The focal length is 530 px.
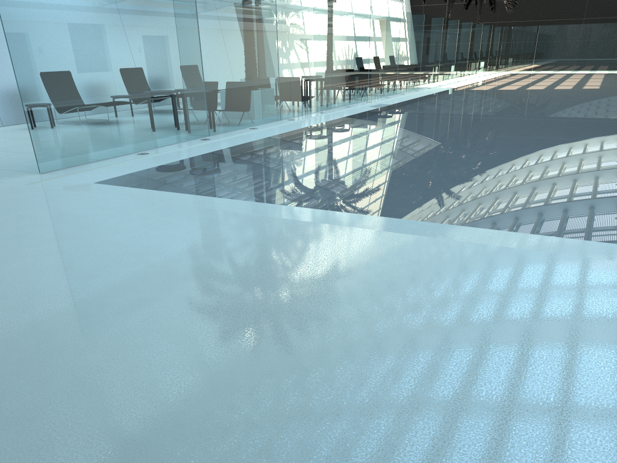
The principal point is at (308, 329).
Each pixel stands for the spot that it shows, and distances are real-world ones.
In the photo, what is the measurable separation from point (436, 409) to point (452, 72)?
27.2 m

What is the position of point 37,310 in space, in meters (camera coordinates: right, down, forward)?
(-1.76, -0.12, 3.41)

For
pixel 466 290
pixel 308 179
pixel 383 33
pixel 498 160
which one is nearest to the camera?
pixel 466 290

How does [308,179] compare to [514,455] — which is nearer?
[514,455]

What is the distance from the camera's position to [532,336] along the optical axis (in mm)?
2979

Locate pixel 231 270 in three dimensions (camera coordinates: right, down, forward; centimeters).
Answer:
(-58, -44, 396)

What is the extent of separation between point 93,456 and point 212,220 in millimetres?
3405

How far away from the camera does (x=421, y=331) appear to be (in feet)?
10.0

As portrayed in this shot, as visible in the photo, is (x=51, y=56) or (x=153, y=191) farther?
(x=51, y=56)

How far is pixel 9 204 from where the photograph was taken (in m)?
5.93

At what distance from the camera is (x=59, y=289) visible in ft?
12.2

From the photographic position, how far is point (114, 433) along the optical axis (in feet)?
7.49

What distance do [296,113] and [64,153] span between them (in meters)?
7.08

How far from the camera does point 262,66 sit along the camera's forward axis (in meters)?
11.6

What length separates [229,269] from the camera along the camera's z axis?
13.1 ft

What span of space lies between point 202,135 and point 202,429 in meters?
9.17

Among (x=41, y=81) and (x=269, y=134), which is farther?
(x=269, y=134)

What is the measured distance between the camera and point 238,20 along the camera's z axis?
34.7 ft

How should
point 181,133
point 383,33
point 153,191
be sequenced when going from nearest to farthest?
point 153,191, point 181,133, point 383,33

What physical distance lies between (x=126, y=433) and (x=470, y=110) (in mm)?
14703

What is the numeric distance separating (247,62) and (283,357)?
10.2m

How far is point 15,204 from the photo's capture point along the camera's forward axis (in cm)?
590

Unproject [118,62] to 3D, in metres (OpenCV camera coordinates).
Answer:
(-2.97, -4.16, 8.20)
